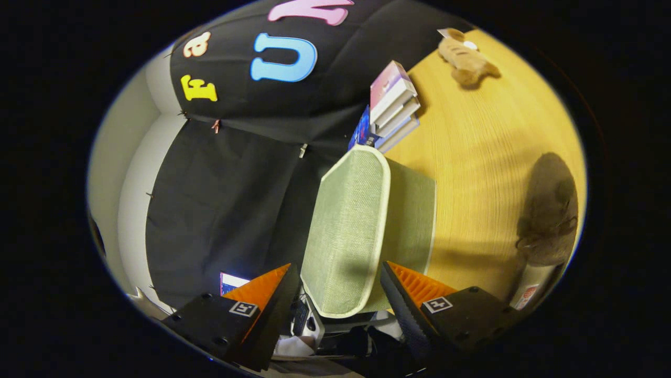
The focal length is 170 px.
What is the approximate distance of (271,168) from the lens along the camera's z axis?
3.419 feet

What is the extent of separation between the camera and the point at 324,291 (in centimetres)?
18.6

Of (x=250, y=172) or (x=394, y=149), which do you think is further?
(x=250, y=172)

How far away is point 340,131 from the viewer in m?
1.04

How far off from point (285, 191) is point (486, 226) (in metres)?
1.02

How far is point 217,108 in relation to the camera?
0.79 metres

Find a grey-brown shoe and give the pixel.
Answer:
[548,210]

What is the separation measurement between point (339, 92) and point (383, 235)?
808 millimetres

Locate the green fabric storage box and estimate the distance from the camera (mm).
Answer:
(351,226), 211 mm

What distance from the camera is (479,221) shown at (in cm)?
18.5

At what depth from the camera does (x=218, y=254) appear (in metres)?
0.82

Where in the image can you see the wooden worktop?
(487, 157)

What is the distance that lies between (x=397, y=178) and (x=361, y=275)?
0.556ft

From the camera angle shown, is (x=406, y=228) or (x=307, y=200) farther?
(x=307, y=200)

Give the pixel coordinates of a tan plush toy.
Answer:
(465, 58)

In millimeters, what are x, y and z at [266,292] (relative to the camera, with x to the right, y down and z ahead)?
(-48, 72, 87)

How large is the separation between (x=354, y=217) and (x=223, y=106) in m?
1.20

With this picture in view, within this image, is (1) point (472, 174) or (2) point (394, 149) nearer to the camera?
(1) point (472, 174)

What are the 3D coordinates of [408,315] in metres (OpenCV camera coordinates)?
(0.036, 0.074, 0.065)

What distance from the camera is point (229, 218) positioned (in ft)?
2.94

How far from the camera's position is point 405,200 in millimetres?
258
